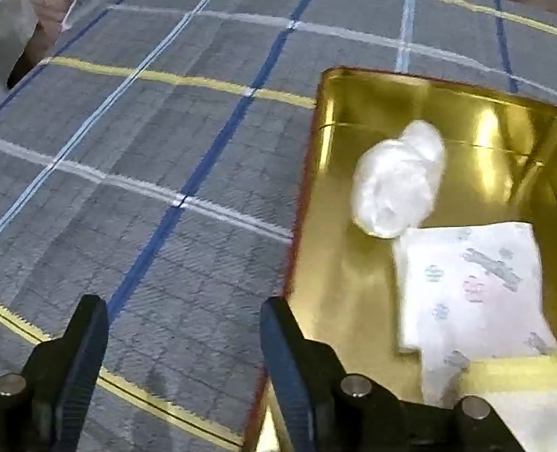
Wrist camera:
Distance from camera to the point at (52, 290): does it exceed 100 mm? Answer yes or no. Yes.
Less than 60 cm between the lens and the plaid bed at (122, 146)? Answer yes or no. Yes.
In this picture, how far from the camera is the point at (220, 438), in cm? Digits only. 16.6
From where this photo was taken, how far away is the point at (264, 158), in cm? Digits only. 26.0
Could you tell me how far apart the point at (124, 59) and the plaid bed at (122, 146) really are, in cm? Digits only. 11.6
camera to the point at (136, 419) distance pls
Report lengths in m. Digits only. 0.168
